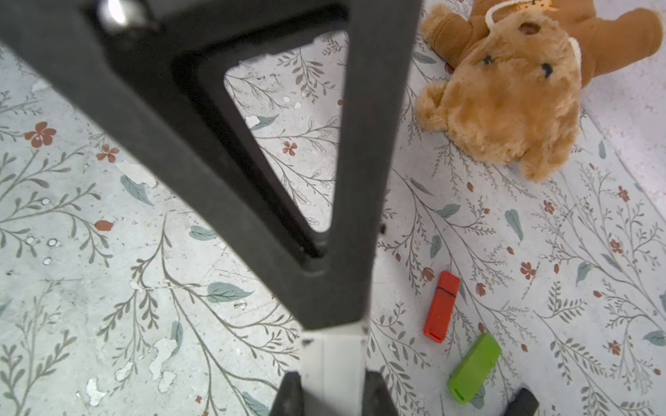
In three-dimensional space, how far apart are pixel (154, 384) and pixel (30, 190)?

About 15 cm, straight-line.

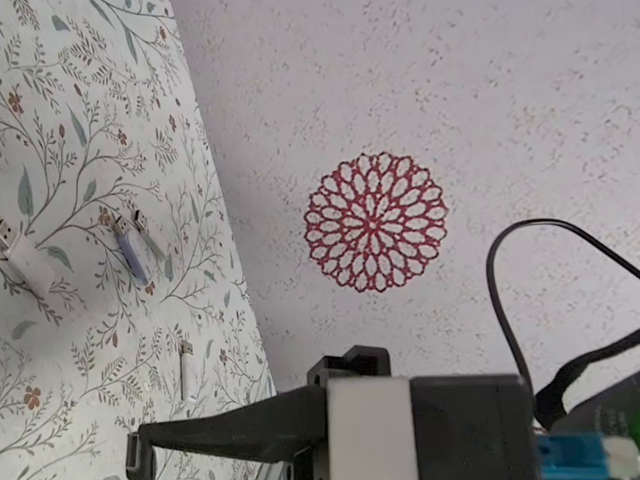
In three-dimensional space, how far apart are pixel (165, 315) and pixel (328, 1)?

About 43 cm, straight-line.

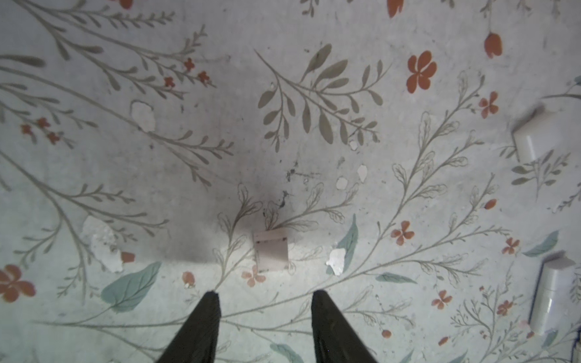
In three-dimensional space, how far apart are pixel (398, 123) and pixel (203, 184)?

About 10 cm, straight-line.

